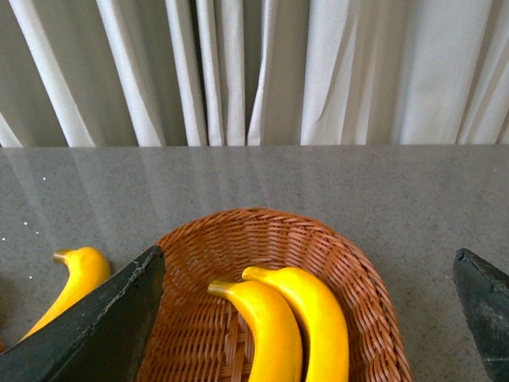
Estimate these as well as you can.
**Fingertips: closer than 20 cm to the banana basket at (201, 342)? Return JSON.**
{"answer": false}

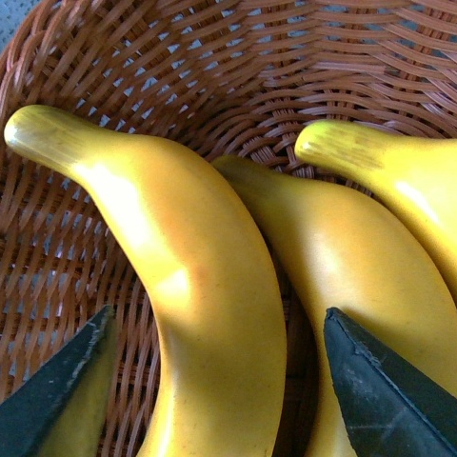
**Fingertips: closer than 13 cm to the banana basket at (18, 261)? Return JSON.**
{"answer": true}

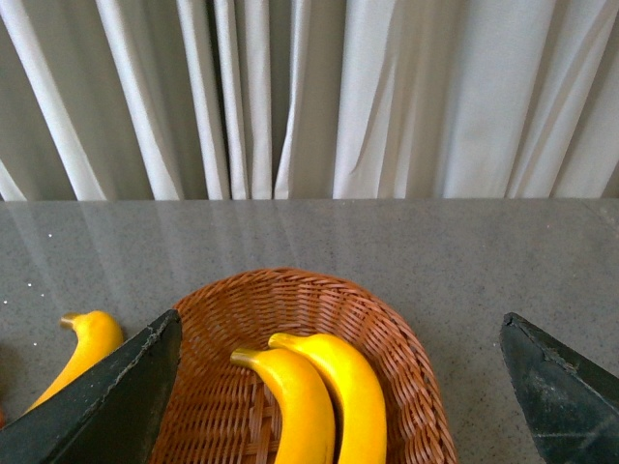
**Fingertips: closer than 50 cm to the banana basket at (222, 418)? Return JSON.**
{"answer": true}

